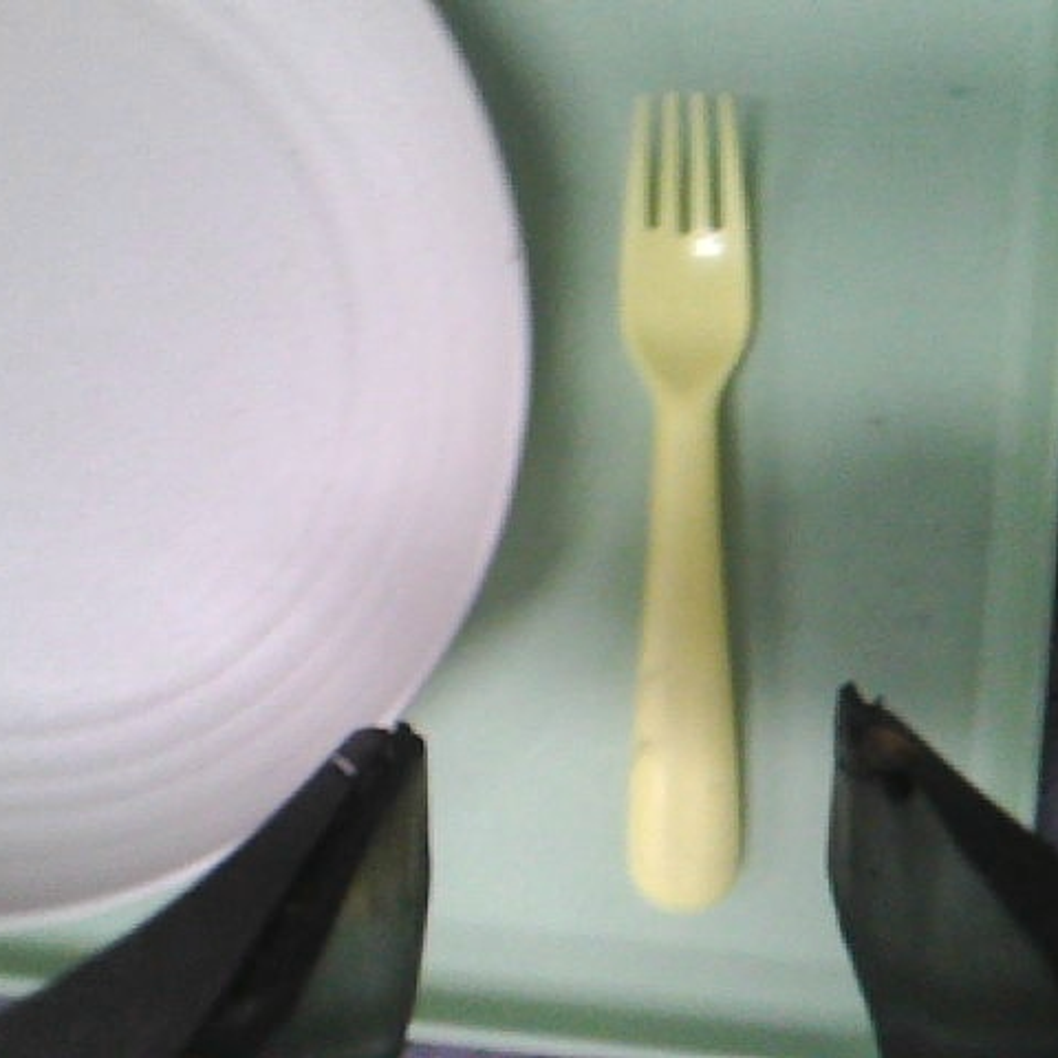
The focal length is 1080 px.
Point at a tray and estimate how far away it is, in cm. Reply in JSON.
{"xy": [895, 331], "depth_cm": 21.1}
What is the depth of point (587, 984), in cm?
21.7
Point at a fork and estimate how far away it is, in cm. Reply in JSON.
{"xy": [686, 508], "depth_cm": 20.9}
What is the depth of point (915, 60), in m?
0.208
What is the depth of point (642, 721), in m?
0.212
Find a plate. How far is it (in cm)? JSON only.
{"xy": [170, 441], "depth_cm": 21.7}
